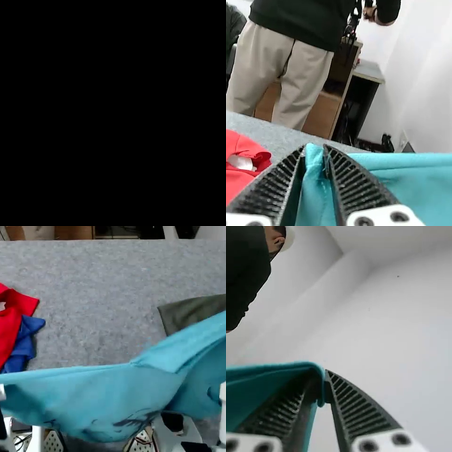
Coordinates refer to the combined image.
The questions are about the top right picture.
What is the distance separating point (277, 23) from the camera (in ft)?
2.330

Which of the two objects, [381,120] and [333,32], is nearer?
[333,32]

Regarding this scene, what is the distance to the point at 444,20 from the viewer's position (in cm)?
120.1

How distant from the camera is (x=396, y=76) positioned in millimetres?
1519

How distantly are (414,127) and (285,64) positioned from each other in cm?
82.8

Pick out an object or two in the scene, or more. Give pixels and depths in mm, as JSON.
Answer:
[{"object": "person", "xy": [298, 48], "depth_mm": 769}]

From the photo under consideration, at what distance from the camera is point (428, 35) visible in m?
1.310

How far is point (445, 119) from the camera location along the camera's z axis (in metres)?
1.064

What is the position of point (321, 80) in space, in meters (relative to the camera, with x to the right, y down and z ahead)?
(-0.067, -0.128, 0.879)

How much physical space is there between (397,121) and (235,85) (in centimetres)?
105.1

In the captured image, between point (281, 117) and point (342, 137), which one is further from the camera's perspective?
point (342, 137)

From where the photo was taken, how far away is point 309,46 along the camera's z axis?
770 millimetres

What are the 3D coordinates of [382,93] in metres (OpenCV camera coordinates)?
(0.291, -0.129, 1.498)

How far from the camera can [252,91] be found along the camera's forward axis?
844mm

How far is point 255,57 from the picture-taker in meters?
0.776

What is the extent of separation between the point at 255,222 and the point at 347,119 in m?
1.484

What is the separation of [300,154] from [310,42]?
694 millimetres

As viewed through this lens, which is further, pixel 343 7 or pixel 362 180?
pixel 343 7
